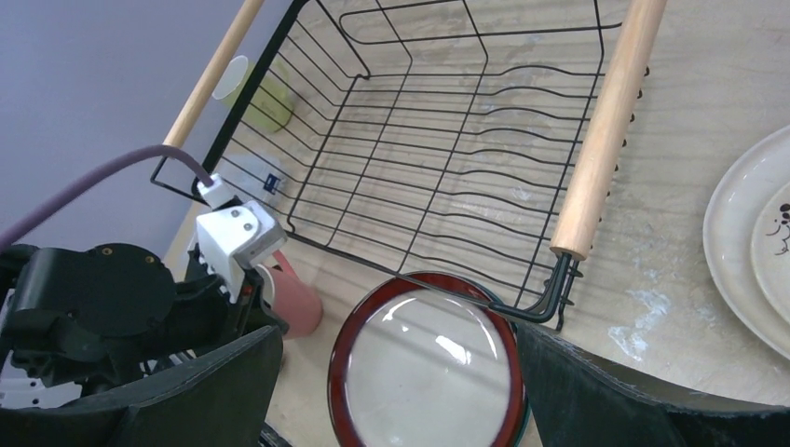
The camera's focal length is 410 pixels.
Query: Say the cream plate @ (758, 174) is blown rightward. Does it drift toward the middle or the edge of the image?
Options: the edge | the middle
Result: the edge
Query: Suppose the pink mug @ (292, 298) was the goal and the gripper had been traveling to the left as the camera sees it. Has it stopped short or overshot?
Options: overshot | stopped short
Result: stopped short
